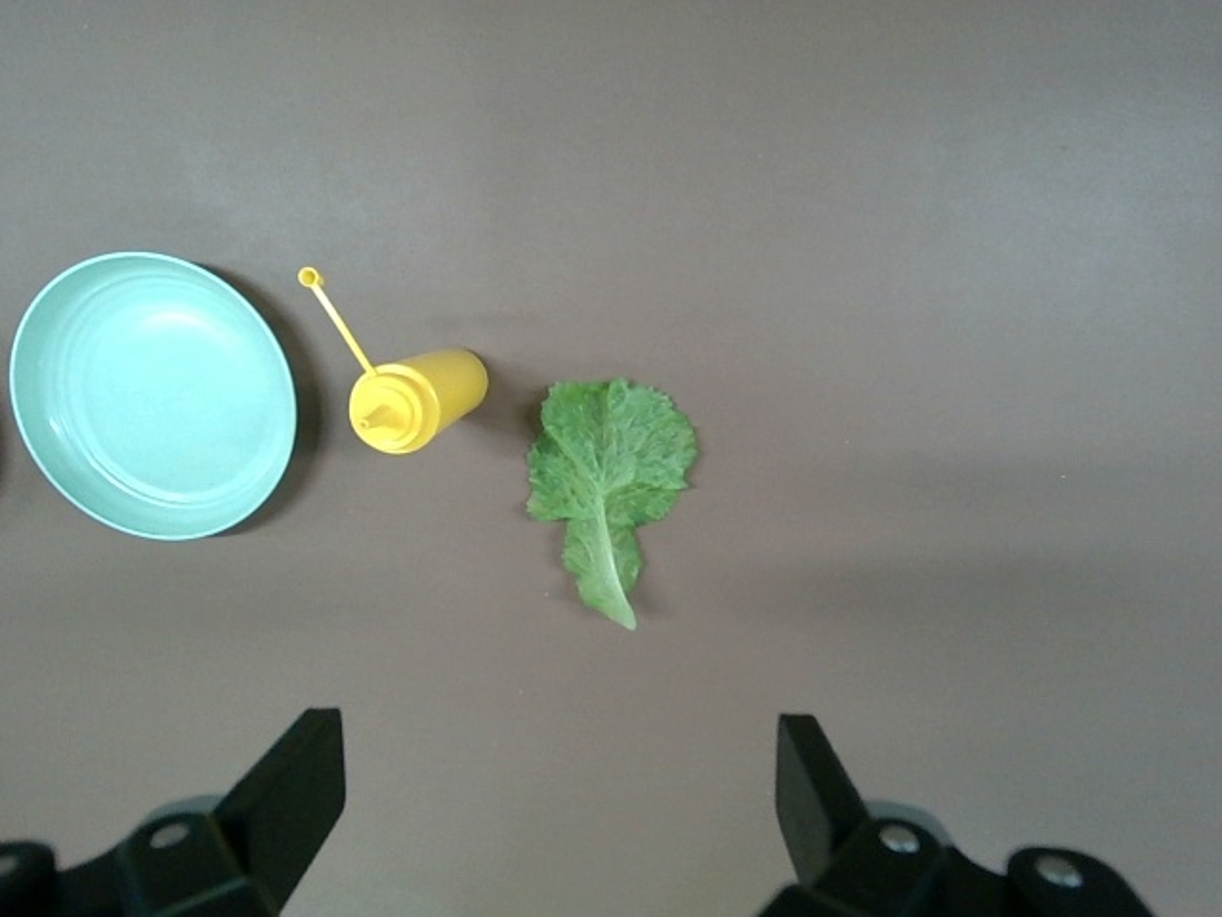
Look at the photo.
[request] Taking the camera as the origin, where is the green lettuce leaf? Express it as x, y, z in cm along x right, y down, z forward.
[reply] [-0.5, 0.1, 50.7]
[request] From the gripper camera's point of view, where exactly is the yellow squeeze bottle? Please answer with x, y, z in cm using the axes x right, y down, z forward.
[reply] [-10.6, -3.1, 37.1]
